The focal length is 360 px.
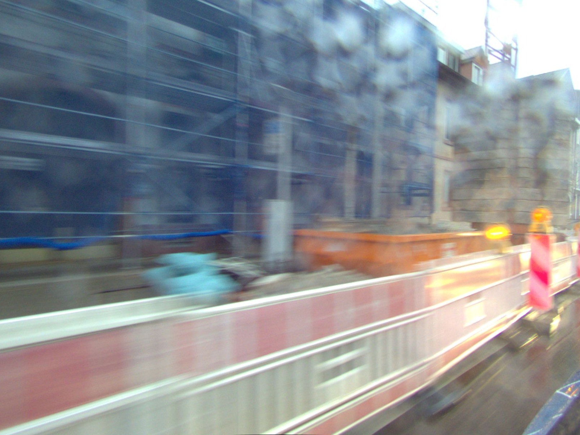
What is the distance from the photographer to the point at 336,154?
536 inches

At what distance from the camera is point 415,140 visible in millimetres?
17488

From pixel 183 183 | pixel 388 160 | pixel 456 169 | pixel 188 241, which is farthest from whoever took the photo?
pixel 388 160

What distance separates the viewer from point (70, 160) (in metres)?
7.92

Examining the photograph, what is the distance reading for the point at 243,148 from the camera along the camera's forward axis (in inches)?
345

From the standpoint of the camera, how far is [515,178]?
10.5 m

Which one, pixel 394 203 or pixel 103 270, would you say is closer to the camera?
pixel 103 270

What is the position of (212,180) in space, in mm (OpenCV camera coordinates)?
(-2181, -987, 9933)

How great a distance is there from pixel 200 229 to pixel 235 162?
7.64 feet

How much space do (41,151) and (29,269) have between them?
7.42 ft

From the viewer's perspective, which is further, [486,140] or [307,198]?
[307,198]

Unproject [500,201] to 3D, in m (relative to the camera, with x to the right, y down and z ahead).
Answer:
(6.00, -0.45, 10.50)

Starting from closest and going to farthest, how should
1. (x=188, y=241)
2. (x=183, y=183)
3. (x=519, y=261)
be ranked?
(x=519, y=261) < (x=183, y=183) < (x=188, y=241)

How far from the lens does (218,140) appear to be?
10.2 metres

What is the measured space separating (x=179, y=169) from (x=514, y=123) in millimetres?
9374

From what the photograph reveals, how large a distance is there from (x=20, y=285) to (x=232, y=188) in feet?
18.4

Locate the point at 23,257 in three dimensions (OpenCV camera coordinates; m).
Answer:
(-5.66, 0.81, 7.44)

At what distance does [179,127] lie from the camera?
7641mm

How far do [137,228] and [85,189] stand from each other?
4.74 ft

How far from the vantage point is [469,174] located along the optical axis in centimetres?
1105

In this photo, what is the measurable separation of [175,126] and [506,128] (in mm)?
9068

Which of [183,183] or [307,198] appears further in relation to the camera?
[307,198]

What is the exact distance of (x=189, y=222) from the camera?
969 cm
